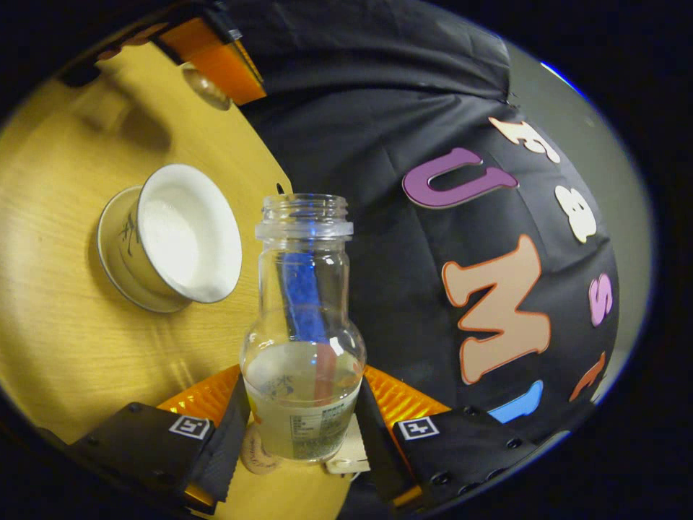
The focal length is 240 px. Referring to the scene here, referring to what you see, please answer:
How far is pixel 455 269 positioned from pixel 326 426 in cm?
53.6

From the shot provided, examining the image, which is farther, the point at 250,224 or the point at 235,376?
the point at 250,224

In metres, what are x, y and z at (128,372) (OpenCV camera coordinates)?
(-0.136, 0.083, 0.079)

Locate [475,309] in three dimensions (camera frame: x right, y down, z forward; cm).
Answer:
(32.3, 13.1, 49.4)

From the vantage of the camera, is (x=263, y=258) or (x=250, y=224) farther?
(x=250, y=224)

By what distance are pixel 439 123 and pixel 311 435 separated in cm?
102.9

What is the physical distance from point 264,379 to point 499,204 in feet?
2.41

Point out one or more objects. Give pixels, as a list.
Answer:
- open white teacup (173, 237)

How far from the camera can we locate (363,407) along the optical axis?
0.321 ft

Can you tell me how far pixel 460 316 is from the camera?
49.8cm

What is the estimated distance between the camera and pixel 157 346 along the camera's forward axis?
117 millimetres

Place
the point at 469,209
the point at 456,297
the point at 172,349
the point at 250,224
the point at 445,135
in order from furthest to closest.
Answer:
1. the point at 445,135
2. the point at 469,209
3. the point at 456,297
4. the point at 250,224
5. the point at 172,349

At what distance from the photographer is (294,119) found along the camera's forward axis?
693 mm

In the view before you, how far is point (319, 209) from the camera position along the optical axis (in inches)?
3.49

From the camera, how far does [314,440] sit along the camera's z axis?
8.9cm

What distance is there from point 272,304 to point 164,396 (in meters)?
0.13

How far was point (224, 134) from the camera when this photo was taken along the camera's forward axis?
344 millimetres

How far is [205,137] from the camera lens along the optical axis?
0.28 m
